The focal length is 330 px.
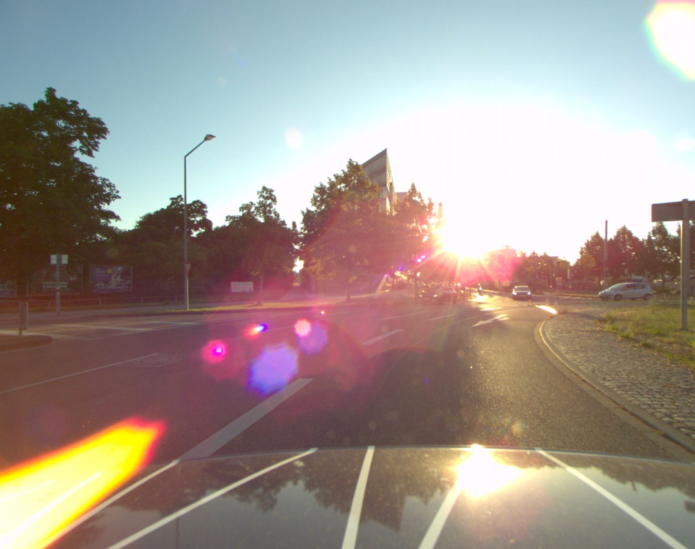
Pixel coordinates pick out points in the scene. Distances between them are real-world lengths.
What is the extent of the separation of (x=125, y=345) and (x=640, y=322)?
1541 cm

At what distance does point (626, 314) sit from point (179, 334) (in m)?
17.0

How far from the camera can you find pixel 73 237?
24459 millimetres

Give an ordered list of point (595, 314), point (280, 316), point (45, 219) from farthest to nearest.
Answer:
1. point (45, 219)
2. point (280, 316)
3. point (595, 314)

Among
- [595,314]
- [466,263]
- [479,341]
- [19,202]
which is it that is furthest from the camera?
[466,263]

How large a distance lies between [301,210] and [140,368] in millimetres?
24272

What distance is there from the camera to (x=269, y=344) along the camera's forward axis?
929 cm

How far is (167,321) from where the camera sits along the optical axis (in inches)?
647

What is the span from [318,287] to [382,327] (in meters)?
44.1

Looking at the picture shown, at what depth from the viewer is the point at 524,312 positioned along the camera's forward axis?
16830mm

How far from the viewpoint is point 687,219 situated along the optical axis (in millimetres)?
7087

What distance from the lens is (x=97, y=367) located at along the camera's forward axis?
7.29 meters

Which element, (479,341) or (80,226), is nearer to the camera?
(479,341)

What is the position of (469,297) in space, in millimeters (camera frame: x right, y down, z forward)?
(15167, 2797, 39190)

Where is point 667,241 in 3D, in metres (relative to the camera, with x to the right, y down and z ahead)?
(55.02, -5.69, 51.87)

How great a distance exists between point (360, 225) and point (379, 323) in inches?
753

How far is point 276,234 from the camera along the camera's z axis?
23.0 meters

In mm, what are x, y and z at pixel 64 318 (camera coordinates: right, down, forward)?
(-15298, 2425, 18937)

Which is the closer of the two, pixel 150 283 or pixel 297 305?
pixel 297 305

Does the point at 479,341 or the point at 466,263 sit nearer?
the point at 479,341

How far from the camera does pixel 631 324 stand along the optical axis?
924 cm

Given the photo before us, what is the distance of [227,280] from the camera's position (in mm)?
51506

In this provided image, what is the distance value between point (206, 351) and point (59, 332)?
8376 mm
